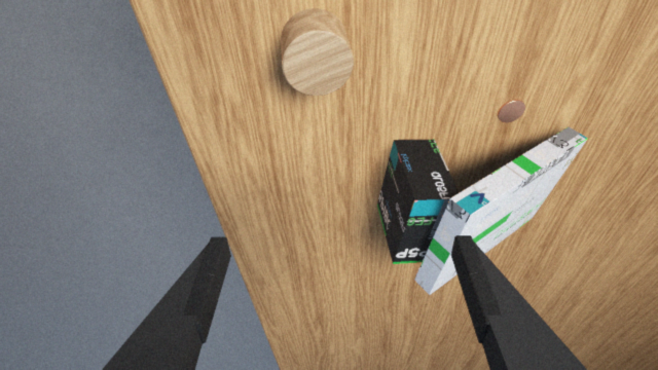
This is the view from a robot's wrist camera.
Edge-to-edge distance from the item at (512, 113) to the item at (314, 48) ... 122 mm
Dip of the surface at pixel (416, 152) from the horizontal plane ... 90°
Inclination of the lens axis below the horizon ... 43°
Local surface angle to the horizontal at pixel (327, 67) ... 0°
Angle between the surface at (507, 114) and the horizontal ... 0°
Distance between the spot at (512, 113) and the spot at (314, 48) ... 160 mm
